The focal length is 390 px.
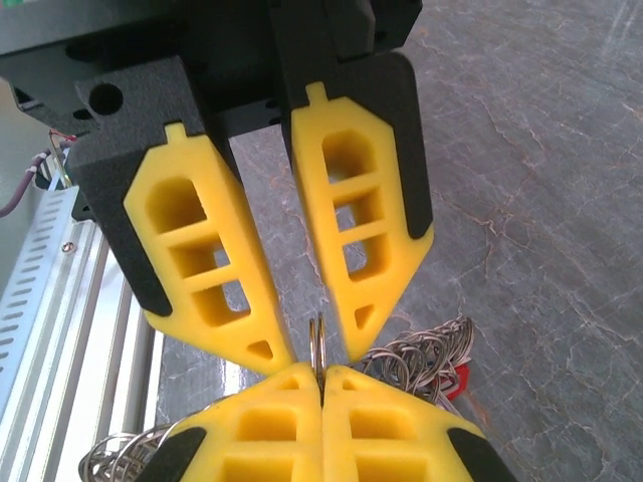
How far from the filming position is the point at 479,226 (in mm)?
279

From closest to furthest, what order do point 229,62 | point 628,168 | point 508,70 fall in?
point 229,62 → point 628,168 → point 508,70

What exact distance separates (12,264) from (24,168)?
143 millimetres

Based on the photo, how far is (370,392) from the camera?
7.6 centimetres

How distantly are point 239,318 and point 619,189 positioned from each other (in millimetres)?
299

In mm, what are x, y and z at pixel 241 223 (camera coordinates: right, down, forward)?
(-18, -3, 86)

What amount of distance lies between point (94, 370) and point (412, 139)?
284mm

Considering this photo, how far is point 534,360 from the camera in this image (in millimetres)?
221

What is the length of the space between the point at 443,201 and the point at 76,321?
0.294m

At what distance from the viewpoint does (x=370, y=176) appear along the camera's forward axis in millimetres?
85

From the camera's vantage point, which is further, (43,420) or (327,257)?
(43,420)

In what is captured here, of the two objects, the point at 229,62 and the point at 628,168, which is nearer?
the point at 229,62

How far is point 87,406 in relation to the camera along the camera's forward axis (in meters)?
0.257

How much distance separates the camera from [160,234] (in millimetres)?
81

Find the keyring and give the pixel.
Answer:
(316, 347)

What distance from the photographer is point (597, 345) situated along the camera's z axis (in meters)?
0.220

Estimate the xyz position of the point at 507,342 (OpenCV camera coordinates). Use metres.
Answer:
(0.107, 0.062, 0.230)

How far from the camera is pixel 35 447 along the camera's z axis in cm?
24.7
